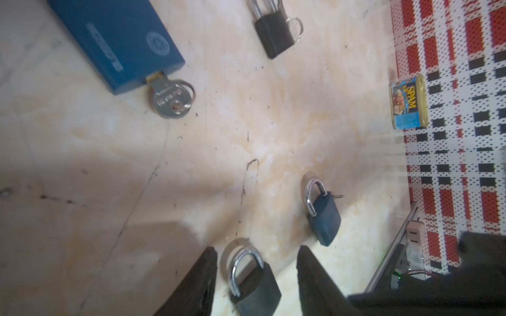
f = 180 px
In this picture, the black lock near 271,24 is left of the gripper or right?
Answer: Right.
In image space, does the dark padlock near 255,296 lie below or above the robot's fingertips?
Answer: Below.
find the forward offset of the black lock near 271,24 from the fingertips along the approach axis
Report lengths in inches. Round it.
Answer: 4 in.
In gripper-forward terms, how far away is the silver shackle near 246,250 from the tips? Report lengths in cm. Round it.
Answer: 2 cm.
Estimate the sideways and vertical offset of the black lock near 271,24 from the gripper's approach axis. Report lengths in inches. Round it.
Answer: Right: 1 in / up: 4 in.
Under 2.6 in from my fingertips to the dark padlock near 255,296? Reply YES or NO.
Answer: YES.
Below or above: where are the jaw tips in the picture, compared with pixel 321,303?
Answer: Above.
